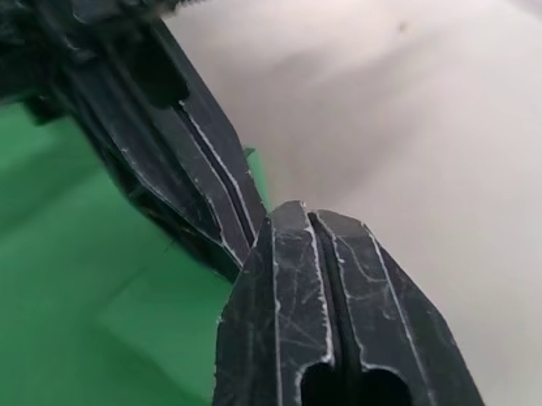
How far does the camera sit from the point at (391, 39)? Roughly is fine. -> 0.22 m
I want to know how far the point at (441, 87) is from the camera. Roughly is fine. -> 0.20 m
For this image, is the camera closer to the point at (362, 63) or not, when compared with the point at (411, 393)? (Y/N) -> N
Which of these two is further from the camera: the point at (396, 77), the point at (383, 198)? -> The point at (396, 77)
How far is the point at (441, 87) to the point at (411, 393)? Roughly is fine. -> 0.17 m
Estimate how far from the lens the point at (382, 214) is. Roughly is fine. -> 0.16 m
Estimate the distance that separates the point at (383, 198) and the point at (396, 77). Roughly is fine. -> 0.07 m
